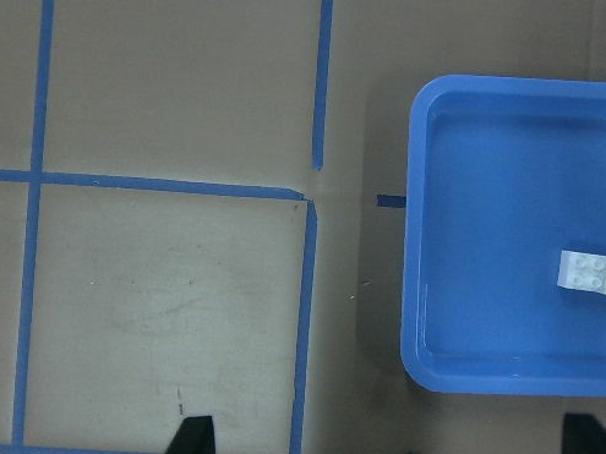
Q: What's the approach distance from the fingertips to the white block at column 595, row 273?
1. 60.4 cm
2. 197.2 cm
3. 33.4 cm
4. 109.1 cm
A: 3
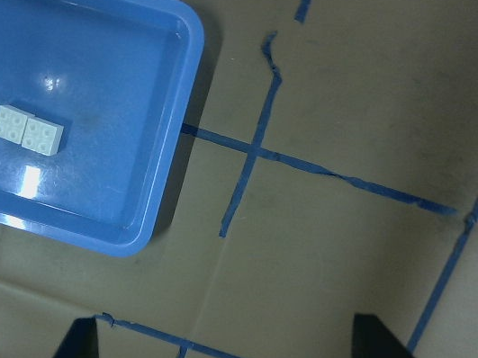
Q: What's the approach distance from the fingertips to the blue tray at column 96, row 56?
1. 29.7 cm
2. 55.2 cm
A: 1
